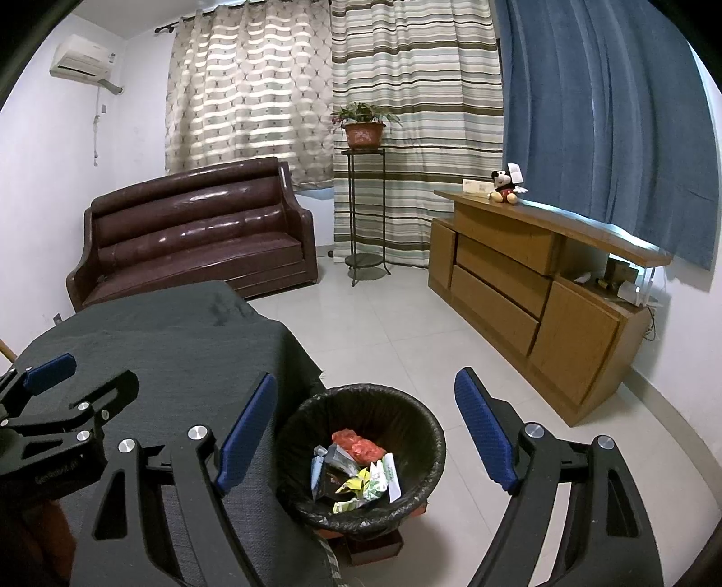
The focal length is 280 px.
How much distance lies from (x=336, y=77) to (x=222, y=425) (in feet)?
8.45

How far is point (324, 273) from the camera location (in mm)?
2160

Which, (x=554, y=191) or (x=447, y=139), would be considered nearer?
(x=554, y=191)

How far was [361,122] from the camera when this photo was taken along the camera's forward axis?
1.50 meters

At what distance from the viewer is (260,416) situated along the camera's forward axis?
0.312 ft

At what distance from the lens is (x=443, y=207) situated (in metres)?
1.89

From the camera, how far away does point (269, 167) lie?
1988mm

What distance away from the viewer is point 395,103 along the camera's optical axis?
1.70 meters

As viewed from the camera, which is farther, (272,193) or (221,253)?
(272,193)

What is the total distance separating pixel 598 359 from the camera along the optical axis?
644 millimetres

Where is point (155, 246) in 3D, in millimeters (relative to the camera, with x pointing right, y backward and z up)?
(-1599, -1621, 432)

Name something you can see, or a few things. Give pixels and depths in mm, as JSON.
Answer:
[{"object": "pale tiled floor", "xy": [406, 325], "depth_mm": 1491}, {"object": "brown sofa", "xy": [194, 235], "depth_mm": 1769}, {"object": "wooden cabinet", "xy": [519, 280], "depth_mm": 1014}, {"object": "plant stand", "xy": [363, 217], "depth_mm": 2116}, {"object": "black bag", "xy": [312, 409], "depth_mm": 408}, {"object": "trash", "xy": [357, 470], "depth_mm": 383}]

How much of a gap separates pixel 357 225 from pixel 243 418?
7.174 feet

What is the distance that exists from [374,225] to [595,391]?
1854mm

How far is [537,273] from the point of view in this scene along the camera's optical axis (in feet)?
2.96

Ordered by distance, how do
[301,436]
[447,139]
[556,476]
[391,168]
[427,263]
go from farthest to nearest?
[427,263], [391,168], [447,139], [301,436], [556,476]

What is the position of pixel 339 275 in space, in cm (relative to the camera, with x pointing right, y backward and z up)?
(-20.3, -213.6, 22.0)

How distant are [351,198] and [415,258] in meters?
0.70
